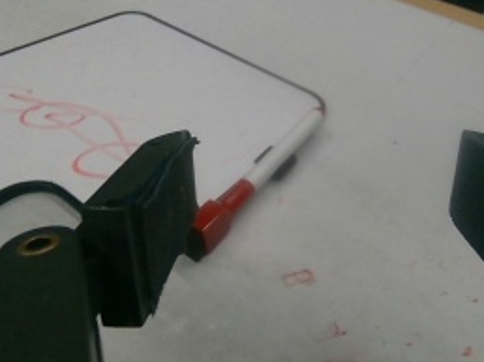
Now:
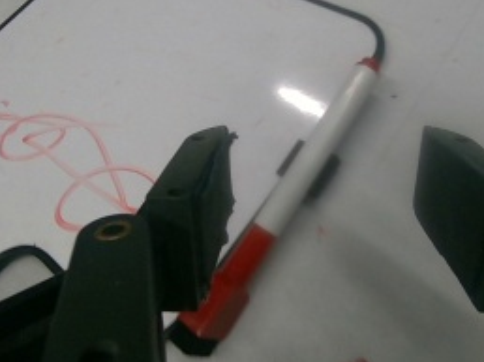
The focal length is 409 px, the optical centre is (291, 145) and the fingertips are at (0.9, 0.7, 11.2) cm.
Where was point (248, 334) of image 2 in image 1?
[226, 253]
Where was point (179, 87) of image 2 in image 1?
[182, 105]
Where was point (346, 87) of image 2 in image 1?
[303, 118]
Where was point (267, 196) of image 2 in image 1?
[249, 170]
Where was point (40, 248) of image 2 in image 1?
[57, 184]
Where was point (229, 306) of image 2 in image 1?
[221, 227]
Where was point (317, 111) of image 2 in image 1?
[281, 132]
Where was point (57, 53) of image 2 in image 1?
[80, 69]
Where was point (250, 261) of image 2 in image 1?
[239, 199]
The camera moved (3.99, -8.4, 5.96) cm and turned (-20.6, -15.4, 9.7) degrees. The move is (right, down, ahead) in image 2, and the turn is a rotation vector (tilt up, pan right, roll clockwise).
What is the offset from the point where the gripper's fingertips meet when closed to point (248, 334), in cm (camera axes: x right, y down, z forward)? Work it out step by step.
In image 1: (226, 253)
Lens distortion: small
With the camera's turn undone = (226, 253) rotated by (20.6, 15.4, -9.7) degrees = (344, 103)
Disparity in y = 103 - 334 = -231 px
Pixels from centre = 103 - 145 = -42 px
Depth = (focal length * move down - pixels from centre * move ahead) / disparity = (409 * (-8.4) - (-42) * 5.96) / (-231) = (-3435.6 - (-250.32)) / (-231) = -3185.28 / (-231) = 13.8 cm
Right of the camera = (x - centre x) * depth / focal length = (248 - 291) * 13.8 / 409 = -1.5 cm
Down from the camera = (y - centre y) * depth / focal length = (334 - 145) * 13.8 / 409 = 6.4 cm
Offset = (right, down, depth) - fingertips = (-1.5, 6.4, 13.8) - (0.9, 0.7, 11.2) = (-2.4, 5.7, 2.6) cm
Between the fingers? no
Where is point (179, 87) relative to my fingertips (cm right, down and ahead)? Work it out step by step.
In image 1: (182, 105)
Lens distortion: small
With the camera's turn undone = (182, 105) rotated by (20.6, 15.4, -9.7) degrees = (271, -40)
Disparity in y = -40 - 87 = -127 px
Pixels from centre = -40 - 145 = -185 px
Depth = (focal length * move down - pixels from centre * move ahead) / disparity = (409 * (-8.4) - (-185) * 5.96) / (-127) = (-3435.6 - (-1102.6)) / (-127) = -2333 / (-127) = 18.4 cm
Right of the camera = (x - centre x) * depth / focal length = (179 - 291) * 18.4 / 409 = -5.0 cm
Down from the camera = (y - centre y) * depth / focal length = (87 - 145) * 18.4 / 409 = -2.6 cm
Offset = (right, down, depth) - fingertips = (-5.0, -2.6, 18.4) - (0.9, 0.7, 11.2) = (-5.9, -3.3, 7.2) cm
Between the fingers? no
